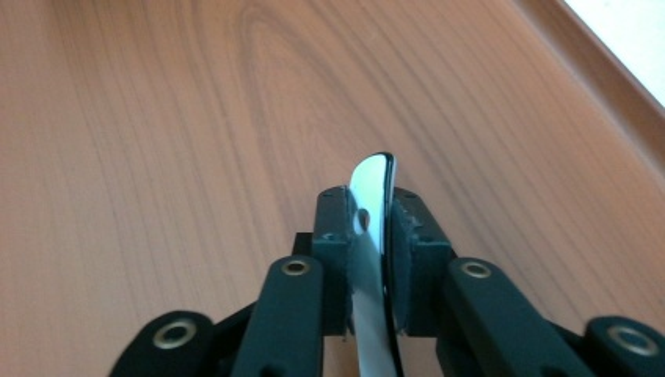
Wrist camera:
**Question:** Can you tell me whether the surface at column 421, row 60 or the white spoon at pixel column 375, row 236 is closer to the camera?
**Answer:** The white spoon at pixel column 375, row 236 is nearer the lens.

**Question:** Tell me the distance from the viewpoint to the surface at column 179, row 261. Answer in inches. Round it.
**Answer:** About 5 inches from the camera.

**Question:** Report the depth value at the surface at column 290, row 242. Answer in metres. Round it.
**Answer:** 0.12 metres.

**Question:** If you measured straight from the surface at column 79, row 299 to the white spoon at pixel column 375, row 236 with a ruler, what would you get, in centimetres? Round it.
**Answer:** ~11 centimetres

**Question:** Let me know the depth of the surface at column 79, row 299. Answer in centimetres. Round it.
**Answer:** Around 12 centimetres.

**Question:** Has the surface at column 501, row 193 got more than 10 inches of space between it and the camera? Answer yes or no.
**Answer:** no

